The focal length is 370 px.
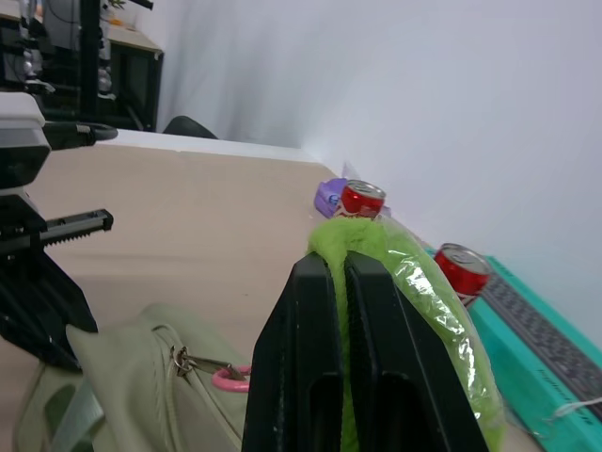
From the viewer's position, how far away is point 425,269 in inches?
3.91

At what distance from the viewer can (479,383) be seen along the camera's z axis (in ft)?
0.272

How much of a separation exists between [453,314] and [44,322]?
7.41 inches

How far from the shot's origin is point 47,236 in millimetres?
203

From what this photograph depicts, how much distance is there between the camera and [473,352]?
8.6 cm

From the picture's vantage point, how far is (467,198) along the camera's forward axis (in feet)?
2.071

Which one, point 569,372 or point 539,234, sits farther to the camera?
point 539,234

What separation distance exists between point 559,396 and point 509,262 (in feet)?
0.887

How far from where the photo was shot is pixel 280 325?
0.235 feet

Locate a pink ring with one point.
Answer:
(228, 379)

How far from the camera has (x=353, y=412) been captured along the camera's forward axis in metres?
0.073

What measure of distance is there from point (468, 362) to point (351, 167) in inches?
31.35

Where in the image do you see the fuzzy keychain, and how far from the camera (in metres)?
[429, 301], 0.093 metres

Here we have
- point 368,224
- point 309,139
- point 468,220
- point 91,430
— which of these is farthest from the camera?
point 309,139

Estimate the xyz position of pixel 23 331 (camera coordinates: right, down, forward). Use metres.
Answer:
(-0.133, 0.052, 0.179)

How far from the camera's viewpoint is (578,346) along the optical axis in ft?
1.425

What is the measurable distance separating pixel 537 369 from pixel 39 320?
427 millimetres

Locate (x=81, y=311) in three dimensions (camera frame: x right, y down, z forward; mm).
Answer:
(-116, 46, 198)
